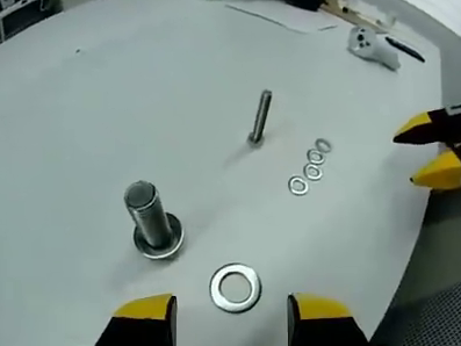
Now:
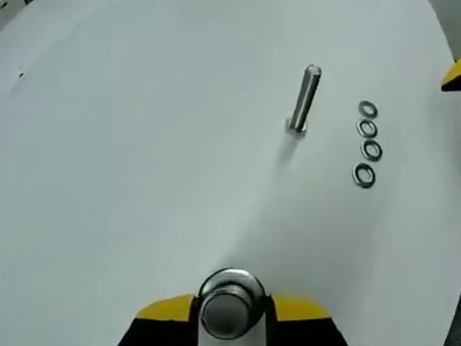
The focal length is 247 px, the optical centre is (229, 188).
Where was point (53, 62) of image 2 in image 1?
[107, 50]
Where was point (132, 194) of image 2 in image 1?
[125, 148]
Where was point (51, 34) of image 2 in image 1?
[113, 29]
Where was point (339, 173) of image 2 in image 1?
[276, 180]
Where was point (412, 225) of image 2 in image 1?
[333, 238]
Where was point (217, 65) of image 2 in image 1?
[219, 89]
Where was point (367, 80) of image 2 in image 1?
[334, 128]
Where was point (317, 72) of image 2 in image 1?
[269, 95]
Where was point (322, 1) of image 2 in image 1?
[329, 66]
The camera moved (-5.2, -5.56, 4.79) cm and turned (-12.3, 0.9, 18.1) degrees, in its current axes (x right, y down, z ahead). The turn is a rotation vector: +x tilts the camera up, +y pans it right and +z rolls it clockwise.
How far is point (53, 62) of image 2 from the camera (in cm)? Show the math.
Same point in image 1: (107, 50)
Lens distortion: too large to triangulate
Depth ≈ 24.5 cm
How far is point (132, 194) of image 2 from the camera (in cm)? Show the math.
Same point in image 1: (125, 148)
Lens distortion: too large to triangulate
Depth ≈ 16.6 cm
